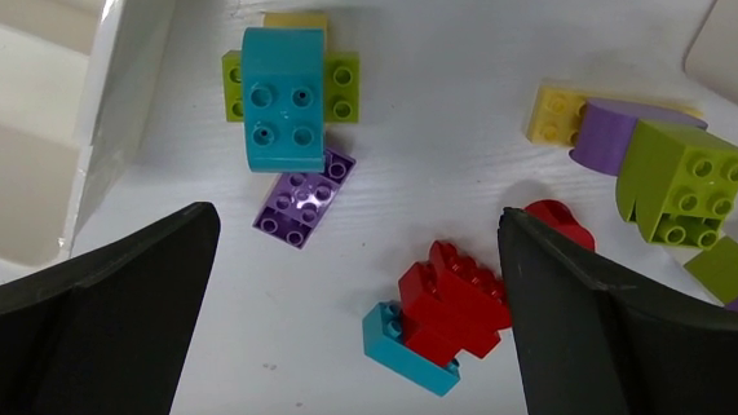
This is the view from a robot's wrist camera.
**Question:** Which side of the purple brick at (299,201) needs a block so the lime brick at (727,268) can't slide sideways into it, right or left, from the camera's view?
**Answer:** right

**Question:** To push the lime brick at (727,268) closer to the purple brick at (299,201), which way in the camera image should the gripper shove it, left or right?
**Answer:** left

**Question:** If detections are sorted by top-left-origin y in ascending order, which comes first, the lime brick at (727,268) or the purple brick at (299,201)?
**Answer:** the purple brick

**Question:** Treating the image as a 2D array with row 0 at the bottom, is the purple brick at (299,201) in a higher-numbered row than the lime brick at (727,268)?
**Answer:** yes

